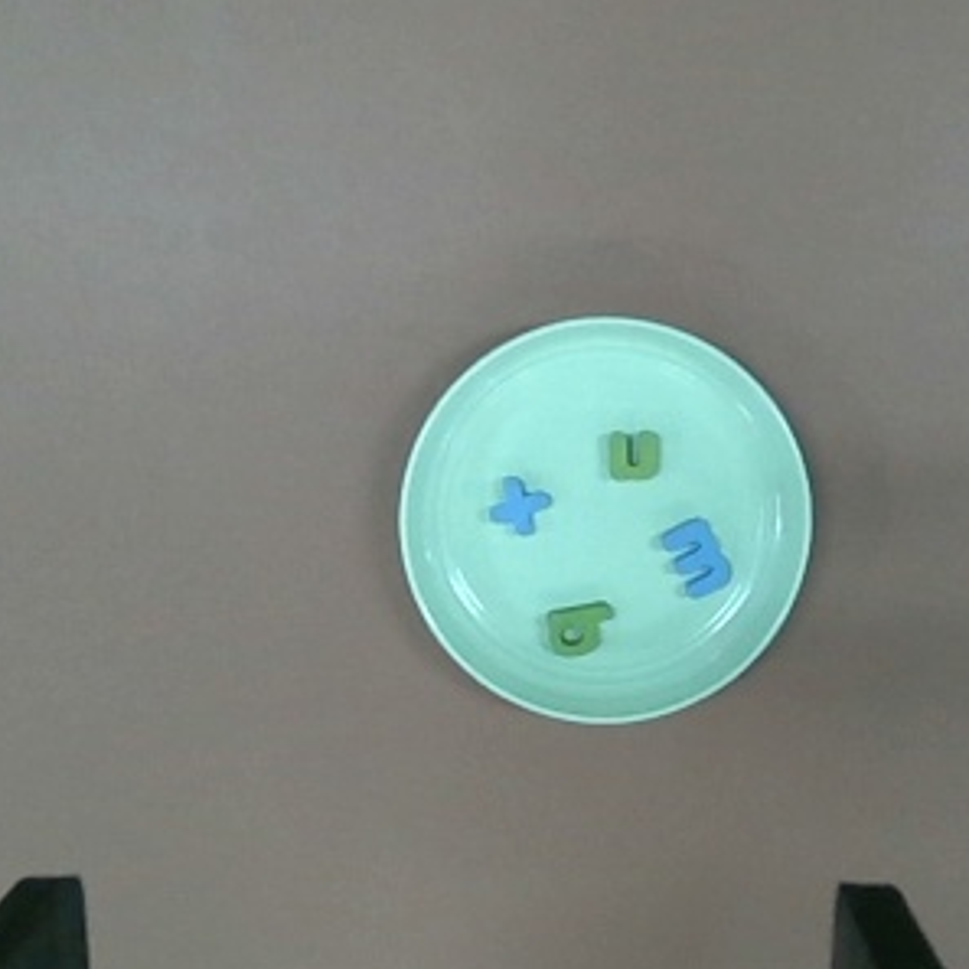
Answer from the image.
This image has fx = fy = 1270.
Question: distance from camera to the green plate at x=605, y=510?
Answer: 63.5 cm

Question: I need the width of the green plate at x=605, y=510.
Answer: 19.9 cm

